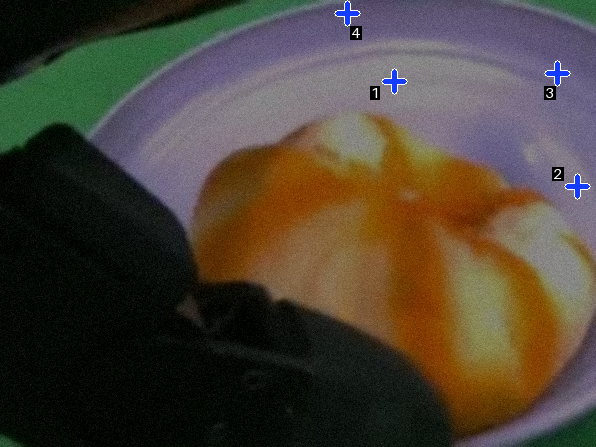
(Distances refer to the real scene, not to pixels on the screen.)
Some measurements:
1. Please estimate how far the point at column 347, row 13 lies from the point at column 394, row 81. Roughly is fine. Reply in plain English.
distance from the point at column 347, row 13 to the point at column 394, row 81 is roughly 37 mm
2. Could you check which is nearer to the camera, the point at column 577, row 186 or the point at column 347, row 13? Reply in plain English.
When the point at column 577, row 186 and the point at column 347, row 13 are compared by distance to the camera, the closer is the point at column 577, row 186.
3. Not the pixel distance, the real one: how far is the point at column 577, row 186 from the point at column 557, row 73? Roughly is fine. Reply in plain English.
The real-world distance between the point at column 577, row 186 and the point at column 557, row 73 is approximately 50 mm.
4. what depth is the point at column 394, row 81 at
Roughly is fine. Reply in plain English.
The point at column 394, row 81 lies at roughly 285 mm from the camera.
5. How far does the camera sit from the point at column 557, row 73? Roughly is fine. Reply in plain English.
From the lens, the point at column 557, row 73 is about 257 mm away.
